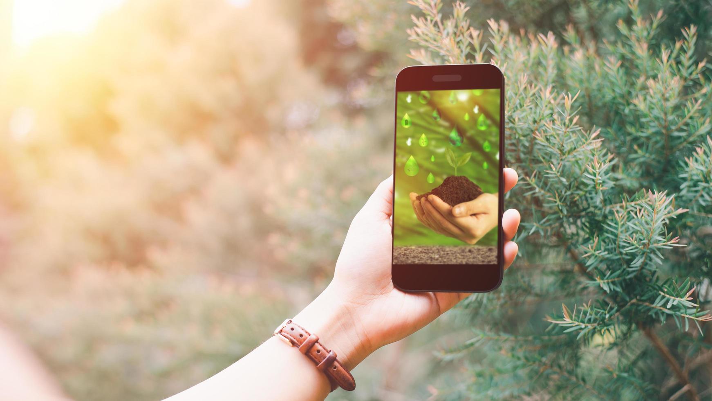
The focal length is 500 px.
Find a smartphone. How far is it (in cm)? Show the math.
Location: (449, 175)
Edge pixels: (445, 291), (451, 66)
Span in pixels = sqrt((451 - 445)^2 + (291 - 66)^2) = 225 px
Real span ≈ 14.4 cm
Depth = focal length * real span / span in pixels = 500 * 14.4 / 225 = 32.0 cm
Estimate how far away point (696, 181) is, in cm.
27.6
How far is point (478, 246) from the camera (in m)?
0.32
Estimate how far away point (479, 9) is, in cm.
41.3
